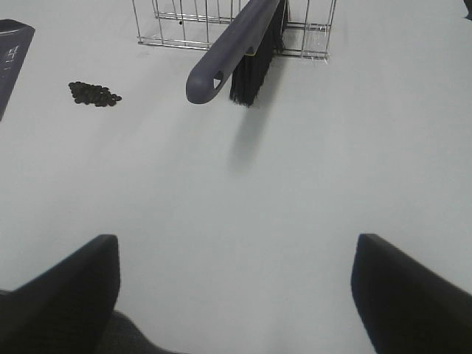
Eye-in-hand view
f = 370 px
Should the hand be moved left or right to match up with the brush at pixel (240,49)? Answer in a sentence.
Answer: Measured against the claw, the brush at pixel (240,49) lies right.
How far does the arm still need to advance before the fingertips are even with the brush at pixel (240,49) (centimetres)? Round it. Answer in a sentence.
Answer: For the fingertips to be even with the brush at pixel (240,49), the arm must advance 31cm.
